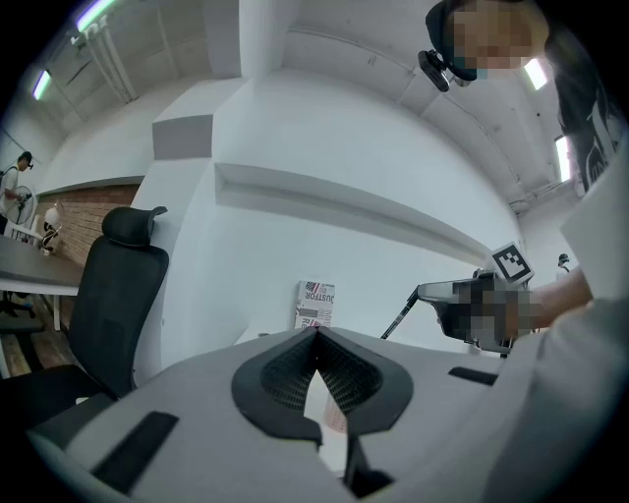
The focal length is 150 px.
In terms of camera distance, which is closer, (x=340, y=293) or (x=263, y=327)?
(x=263, y=327)

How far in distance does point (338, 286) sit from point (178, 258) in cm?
73.1

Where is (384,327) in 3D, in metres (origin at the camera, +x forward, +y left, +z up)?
(0.745, -0.394, -0.435)

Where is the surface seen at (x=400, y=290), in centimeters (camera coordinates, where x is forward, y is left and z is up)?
(81.3, -51.6, -23.7)

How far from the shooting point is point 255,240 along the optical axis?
0.702 metres

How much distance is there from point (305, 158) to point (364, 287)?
74.2cm

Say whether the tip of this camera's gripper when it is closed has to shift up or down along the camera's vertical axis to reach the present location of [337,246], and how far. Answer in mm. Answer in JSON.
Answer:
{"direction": "up", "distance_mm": 82}

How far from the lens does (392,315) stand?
0.769 m

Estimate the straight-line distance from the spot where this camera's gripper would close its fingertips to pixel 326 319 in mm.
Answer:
622

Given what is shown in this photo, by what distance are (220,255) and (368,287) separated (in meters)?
0.777

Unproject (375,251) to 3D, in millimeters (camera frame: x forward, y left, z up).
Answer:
(830, -354, 2)

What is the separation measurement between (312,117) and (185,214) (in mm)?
935

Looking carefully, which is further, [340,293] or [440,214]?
[440,214]

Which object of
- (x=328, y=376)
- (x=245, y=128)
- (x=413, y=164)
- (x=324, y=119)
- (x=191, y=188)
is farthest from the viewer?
(x=413, y=164)

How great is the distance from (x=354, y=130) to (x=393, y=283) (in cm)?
103.0

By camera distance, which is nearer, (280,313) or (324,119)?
(280,313)

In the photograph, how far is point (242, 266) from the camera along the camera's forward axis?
662mm

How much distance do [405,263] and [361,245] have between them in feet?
1.105

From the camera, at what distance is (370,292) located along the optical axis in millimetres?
769

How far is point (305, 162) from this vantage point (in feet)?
2.210

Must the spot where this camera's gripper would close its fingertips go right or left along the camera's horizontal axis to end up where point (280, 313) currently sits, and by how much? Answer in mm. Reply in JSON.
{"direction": "left", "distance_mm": 170}

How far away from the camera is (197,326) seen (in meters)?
0.551

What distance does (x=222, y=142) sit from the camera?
1.927ft

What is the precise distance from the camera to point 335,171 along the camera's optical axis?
0.697 metres

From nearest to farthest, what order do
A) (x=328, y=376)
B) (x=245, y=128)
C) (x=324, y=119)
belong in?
(x=328, y=376) < (x=245, y=128) < (x=324, y=119)

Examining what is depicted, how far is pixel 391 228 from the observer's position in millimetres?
892

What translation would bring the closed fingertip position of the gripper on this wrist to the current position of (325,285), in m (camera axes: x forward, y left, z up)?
(0.589, -0.042, -0.110)
